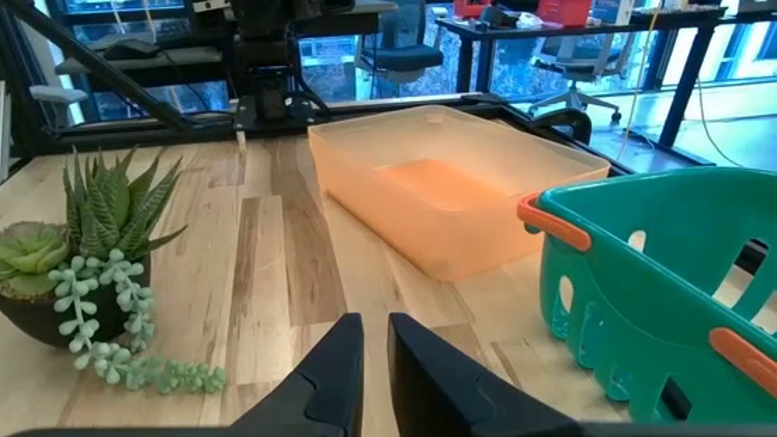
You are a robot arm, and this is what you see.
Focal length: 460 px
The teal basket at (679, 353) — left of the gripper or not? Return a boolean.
false
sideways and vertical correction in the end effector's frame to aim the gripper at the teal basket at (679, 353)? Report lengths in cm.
right 13.3cm, down 5.0cm
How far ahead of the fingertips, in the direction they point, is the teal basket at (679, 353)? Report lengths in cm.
about 6.6cm
